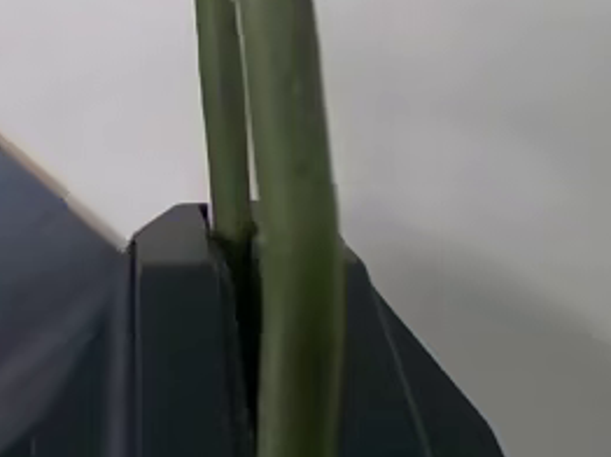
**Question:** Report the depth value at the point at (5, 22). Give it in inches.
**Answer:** about 5.1 in

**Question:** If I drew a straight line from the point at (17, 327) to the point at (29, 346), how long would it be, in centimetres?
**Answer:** about 0.7 cm

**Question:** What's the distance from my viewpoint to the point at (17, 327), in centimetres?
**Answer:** about 29.0 cm

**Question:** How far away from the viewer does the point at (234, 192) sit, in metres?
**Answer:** about 0.077 m

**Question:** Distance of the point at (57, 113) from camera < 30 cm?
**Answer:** yes

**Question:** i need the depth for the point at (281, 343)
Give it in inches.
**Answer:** about 2.5 in

